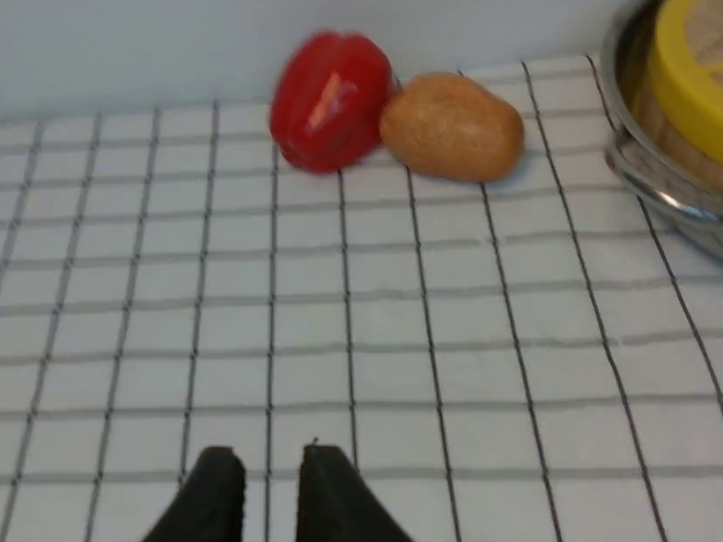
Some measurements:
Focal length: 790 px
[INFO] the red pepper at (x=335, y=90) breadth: 72 mm
